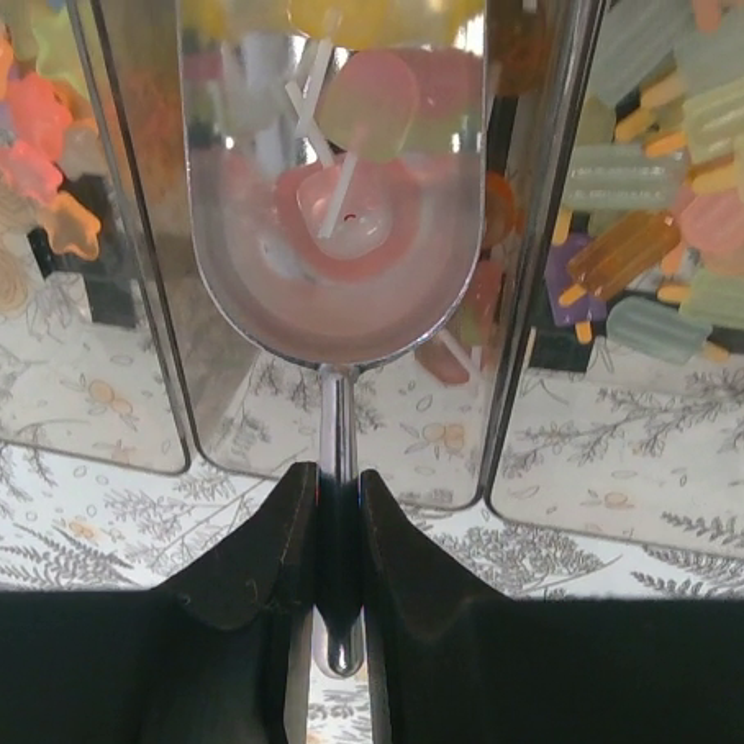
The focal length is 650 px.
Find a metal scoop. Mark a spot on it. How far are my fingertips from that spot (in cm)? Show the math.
Where the fingertips would meet: pixel (335, 477), depth ~ 14.9 cm
Metal scoop: pixel (338, 258), depth ~ 12.5 cm
Ahead = object depth - fingertip depth = 12.5 - 14.9 = -2.4 cm
Right of the fingertips ~ 0.1 cm
Down from the fingertips ~ -4.5 cm
Straight-line distance = sqrt(ahead**2 + right**2 + down**2) = sqrt((-2.4)**2 + 0.1**2 + (-4.5)**2) = 5.1 cm
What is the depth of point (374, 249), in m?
0.124
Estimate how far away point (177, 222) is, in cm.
19.7
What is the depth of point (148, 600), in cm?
3.6
